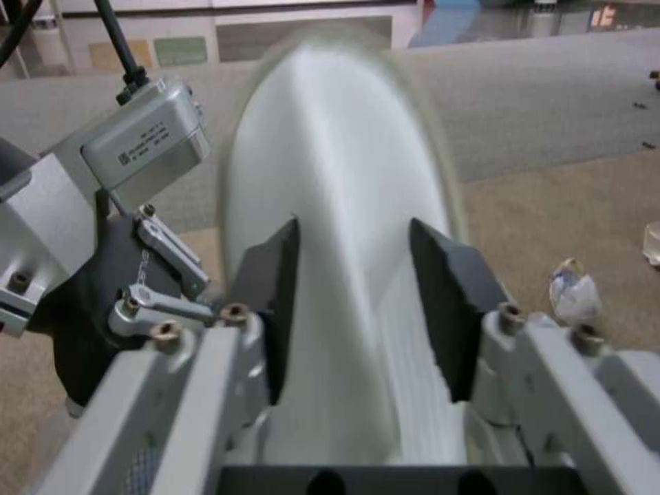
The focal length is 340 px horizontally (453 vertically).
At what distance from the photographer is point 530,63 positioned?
7.793 ft

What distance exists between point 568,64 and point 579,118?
1139mm

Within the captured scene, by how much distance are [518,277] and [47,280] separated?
0.779 m

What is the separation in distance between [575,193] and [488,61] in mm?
1647

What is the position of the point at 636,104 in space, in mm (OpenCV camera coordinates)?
(1468, -513, 1571)

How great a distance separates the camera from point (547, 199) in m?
0.945

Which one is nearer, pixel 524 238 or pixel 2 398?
pixel 2 398

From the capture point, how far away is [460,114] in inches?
61.48

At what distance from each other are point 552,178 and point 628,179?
22.1 cm

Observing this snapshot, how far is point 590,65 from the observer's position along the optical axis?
2285mm

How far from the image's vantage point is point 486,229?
0.847m

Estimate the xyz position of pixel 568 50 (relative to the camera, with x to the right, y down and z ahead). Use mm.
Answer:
(1909, -1182, 2617)

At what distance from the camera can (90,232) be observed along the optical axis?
0.121m

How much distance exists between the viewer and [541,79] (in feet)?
6.629

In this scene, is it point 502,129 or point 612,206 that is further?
point 502,129

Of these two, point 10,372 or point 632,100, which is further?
point 632,100

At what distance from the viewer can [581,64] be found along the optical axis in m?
2.298
